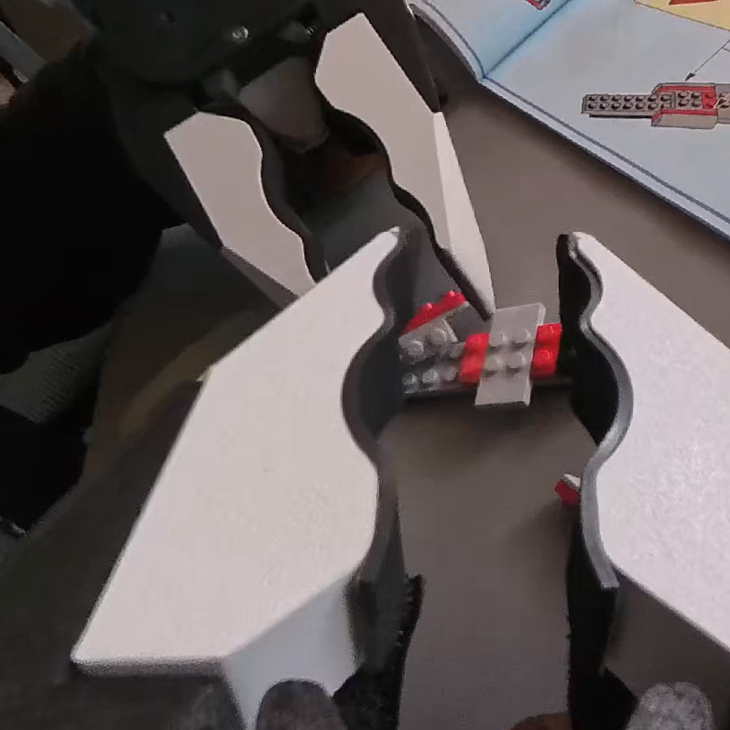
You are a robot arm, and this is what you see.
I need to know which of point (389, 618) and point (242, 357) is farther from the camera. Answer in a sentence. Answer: That's point (389, 618).
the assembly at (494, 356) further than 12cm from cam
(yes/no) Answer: yes
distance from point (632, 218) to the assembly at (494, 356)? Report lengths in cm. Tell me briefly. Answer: Close to 6.2cm.
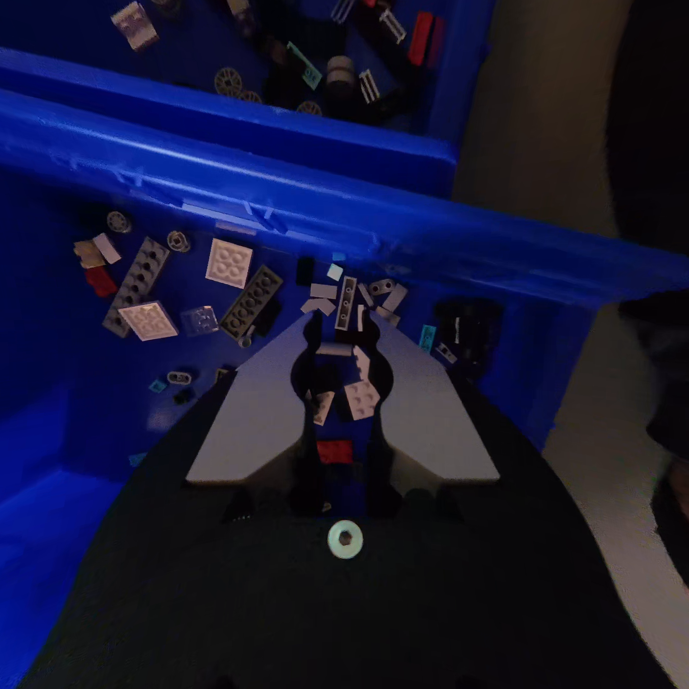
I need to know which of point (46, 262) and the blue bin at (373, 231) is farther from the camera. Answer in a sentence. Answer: That's point (46, 262).
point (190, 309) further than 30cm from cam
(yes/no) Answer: no
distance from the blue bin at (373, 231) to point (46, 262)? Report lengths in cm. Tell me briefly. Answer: Close to 19.0cm.
